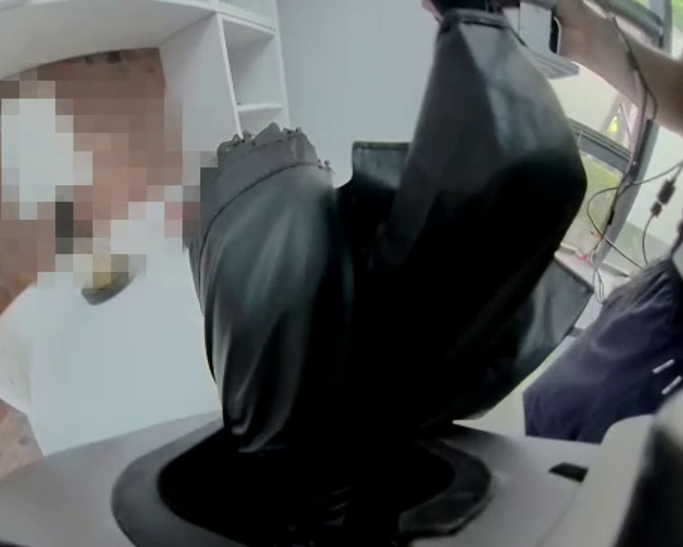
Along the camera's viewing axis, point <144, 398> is 17.3 centimetres out.
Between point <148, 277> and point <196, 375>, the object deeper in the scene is point <148, 277>.
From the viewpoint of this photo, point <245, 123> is 72.6 centimetres away.
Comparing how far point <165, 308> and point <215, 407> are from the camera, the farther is point <165, 308>.
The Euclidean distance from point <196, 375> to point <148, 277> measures 27.3 centimetres.
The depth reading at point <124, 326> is 24.8 centimetres.
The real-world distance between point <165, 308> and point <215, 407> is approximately 19.7 centimetres.
